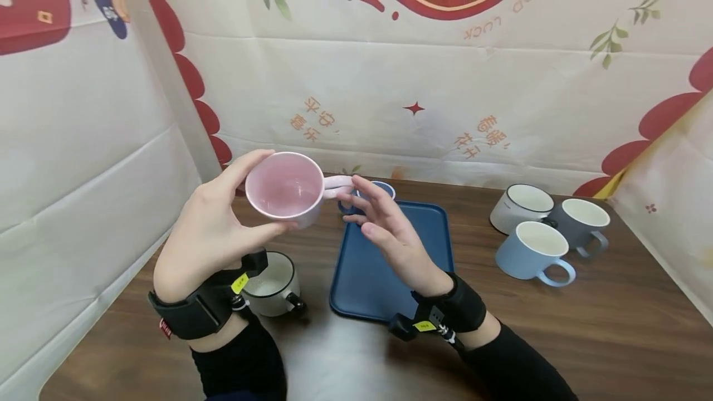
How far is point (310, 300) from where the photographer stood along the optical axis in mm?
461

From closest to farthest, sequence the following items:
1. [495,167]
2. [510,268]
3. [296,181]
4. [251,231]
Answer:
[251,231], [296,181], [510,268], [495,167]

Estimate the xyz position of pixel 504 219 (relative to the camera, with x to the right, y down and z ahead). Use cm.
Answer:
(32.9, 4.4, 54.8)

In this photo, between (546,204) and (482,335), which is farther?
(546,204)

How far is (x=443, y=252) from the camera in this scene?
52.3 cm

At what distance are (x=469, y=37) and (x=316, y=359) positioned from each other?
62.4cm

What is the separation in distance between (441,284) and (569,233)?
38.9cm

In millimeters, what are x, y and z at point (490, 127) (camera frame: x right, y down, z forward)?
(308, -173, 564)

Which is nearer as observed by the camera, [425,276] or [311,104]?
[425,276]

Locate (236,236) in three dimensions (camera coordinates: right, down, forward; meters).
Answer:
(-0.098, 0.036, 0.237)

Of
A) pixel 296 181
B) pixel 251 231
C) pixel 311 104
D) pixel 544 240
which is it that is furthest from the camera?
pixel 311 104

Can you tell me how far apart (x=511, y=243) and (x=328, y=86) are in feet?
1.581

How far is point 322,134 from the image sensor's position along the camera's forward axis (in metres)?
0.628

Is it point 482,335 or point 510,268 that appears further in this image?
point 510,268

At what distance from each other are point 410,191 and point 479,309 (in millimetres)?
409

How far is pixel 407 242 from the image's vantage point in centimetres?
27.8

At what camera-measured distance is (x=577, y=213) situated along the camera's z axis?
1.670ft

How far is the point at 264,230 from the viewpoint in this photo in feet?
0.836

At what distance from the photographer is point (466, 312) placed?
28.1 centimetres

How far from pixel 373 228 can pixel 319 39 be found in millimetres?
416

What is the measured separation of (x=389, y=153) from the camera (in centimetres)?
65.7

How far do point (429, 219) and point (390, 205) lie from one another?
0.323 meters

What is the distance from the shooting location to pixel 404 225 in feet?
0.940
